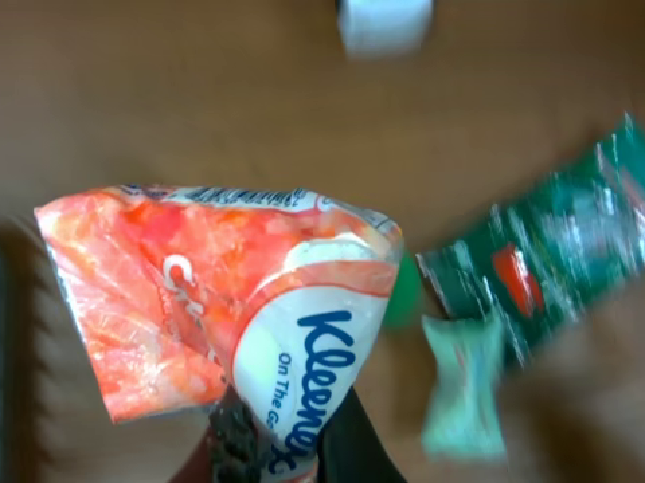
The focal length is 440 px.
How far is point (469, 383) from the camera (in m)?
0.388
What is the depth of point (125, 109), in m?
0.436
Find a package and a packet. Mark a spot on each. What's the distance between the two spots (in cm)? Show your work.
Package: at (562, 242), depth ≈ 44.2 cm
Packet: at (460, 436), depth ≈ 38.3 cm
Difference in the image plane ≈ 21.4 cm
Depth difference = 44.2 - 38.3 = 5.9 cm
Distance = √(difference in the image plane² + depth difference²) = √(21.4² + 5.9²) = 22.2 cm
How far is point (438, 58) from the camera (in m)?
0.486
